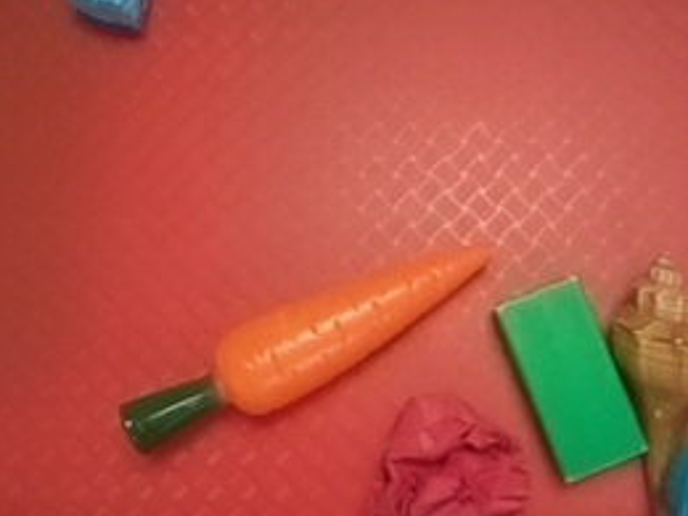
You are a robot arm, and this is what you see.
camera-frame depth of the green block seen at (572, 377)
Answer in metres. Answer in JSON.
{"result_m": 0.276}
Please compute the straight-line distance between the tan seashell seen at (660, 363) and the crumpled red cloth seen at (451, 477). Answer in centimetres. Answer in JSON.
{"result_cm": 7.6}
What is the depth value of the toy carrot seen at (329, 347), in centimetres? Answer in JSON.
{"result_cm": 28.1}
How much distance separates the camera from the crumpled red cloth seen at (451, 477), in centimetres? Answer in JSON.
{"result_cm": 26.0}
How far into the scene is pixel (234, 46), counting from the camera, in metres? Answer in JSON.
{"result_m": 0.316}
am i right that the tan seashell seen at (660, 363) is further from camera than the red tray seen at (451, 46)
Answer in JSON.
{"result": false}
